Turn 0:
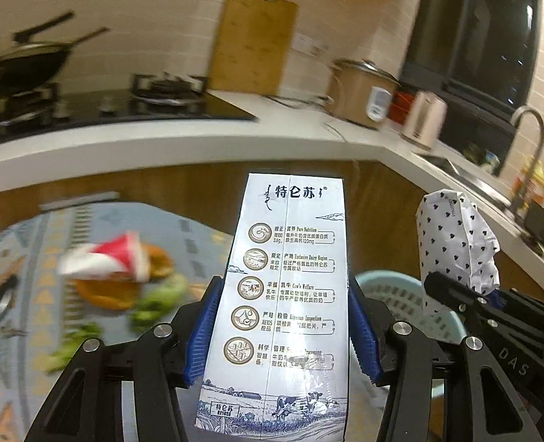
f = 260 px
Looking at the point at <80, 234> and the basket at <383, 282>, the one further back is the basket at <383, 282>.
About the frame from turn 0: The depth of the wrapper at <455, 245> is 0.141 m.
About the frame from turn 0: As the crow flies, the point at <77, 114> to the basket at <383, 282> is 0.686 m.
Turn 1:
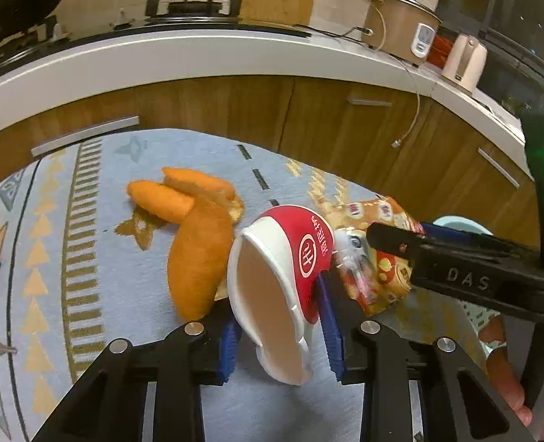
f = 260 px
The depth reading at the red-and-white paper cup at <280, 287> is 0.084 m.
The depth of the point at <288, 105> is 0.369 m.
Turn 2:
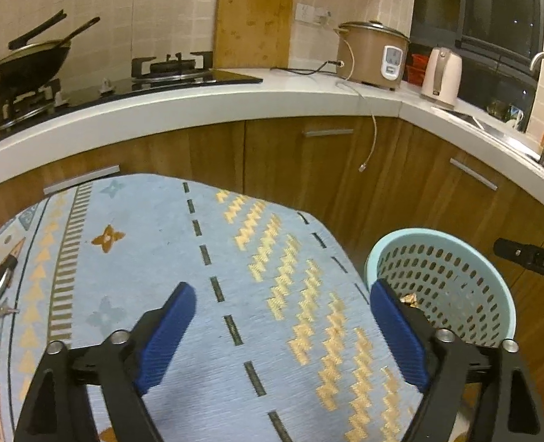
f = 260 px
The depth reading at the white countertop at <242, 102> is 0.384 m.
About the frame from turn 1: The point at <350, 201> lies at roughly 0.225 m from the camera.
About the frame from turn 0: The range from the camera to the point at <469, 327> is 0.104 m.
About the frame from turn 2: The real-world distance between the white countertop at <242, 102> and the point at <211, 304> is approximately 0.323 m.
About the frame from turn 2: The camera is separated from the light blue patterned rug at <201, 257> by 0.229 m.
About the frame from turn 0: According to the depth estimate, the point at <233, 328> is 0.094 m from the camera.
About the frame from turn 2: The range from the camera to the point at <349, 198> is 0.723 m.
